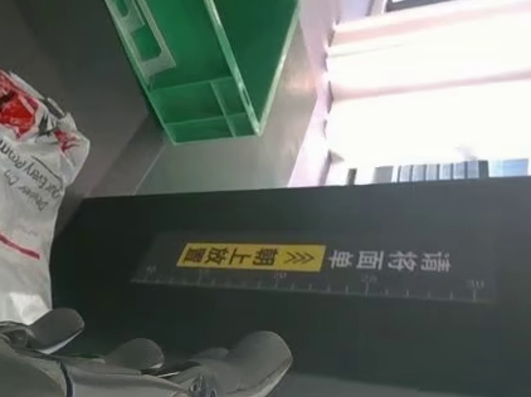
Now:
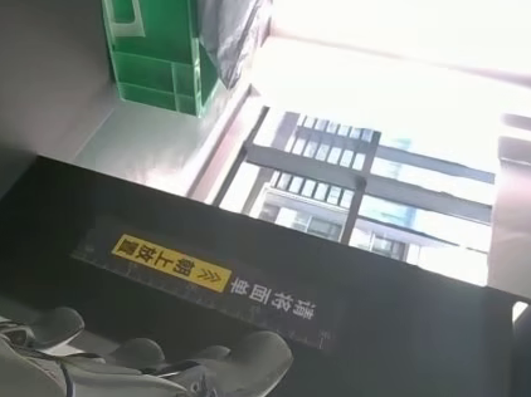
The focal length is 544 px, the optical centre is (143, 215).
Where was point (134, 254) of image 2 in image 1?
[202, 260]
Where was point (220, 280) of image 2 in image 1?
[314, 259]
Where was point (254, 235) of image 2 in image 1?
[348, 200]
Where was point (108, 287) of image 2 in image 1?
[179, 301]
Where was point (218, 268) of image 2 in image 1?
[307, 247]
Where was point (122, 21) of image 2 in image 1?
[150, 57]
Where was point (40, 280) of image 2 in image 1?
[101, 315]
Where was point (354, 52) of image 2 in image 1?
[426, 90]
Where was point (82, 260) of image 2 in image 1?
[144, 282]
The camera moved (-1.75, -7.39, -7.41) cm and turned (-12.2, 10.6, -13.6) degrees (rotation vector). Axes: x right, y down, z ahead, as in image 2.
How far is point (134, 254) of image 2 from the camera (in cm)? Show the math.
Match in image 1: (202, 260)
Lens distortion: small
Without the rotation = (202, 260) rotated by (12.2, -10.6, 13.6) degrees = (103, 145)
Disparity in y = 145 - 254 = -109 px
Pixels from centre = 145 - 215 = -70 px
Depth = (focal length * move down - pixels from centre * move ahead) / disparity = (544 * (-7.39) - (-70) * (-7.41)) / (-109) = (-4020.16 - 518.7) / (-109) = -4538.86 / (-109) = 41.6 cm
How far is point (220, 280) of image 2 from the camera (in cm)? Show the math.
Match in image 1: (314, 259)
Lens distortion: small
Without the rotation = (314, 259) rotated by (12.2, -10.6, 13.6) degrees = (208, 170)
Disparity in y = 170 - 280 = -110 px
Pixels from centre = 170 - 215 = -45 px
Depth = (focal length * move down - pixels from centre * move ahead) / disparity = (544 * (-7.39) - (-45) * (-7.41)) / (-110) = (-4020.16 - 333.45) / (-110) = -4353.61 / (-110) = 39.6 cm
